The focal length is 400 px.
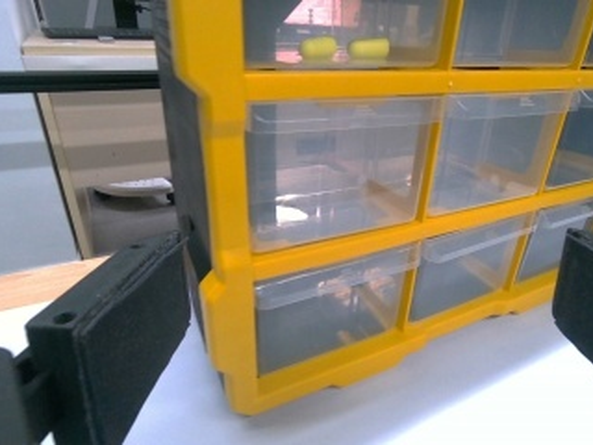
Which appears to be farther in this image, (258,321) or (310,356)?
(310,356)

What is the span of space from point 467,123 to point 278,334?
0.18 meters

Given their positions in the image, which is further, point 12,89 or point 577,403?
point 12,89

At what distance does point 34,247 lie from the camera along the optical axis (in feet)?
4.30

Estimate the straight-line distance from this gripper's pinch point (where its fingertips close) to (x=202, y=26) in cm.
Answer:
10.3

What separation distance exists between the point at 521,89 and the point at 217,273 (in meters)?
0.22

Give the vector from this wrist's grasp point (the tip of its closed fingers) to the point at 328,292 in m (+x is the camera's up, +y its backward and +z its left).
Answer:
(-0.034, -0.125, -0.001)

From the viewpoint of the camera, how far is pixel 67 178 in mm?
1261

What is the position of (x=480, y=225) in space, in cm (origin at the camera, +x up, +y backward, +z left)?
(-0.2, -28.5, -13.6)

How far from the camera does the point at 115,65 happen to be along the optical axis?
1.16 m

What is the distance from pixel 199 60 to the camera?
0.15 metres

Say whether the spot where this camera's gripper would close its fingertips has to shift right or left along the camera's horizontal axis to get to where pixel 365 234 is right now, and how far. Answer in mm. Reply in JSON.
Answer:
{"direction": "right", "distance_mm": 25}

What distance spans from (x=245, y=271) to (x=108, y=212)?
1663 millimetres

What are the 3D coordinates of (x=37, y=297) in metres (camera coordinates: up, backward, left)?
(-0.070, -0.391, 0.239)

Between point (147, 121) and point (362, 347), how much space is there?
1.21m

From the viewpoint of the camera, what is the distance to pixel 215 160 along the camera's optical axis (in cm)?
17.8

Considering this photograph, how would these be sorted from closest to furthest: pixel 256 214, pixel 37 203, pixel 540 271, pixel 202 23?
pixel 202 23 → pixel 256 214 → pixel 540 271 → pixel 37 203

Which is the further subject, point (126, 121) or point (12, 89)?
point (126, 121)

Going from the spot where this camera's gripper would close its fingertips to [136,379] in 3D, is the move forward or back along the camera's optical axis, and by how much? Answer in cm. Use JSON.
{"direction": "back", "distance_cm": 3.6}

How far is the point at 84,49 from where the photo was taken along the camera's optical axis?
3.818 ft

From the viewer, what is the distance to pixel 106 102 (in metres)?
1.23

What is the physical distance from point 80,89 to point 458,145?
0.93 meters

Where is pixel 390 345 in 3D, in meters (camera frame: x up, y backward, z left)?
(-0.091, -0.293, -0.070)

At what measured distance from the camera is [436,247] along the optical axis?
267 millimetres

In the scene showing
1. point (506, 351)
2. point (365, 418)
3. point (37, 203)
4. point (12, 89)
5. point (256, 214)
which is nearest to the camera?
point (256, 214)

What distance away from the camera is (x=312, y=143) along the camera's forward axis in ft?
0.67

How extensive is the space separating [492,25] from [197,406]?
0.30 meters
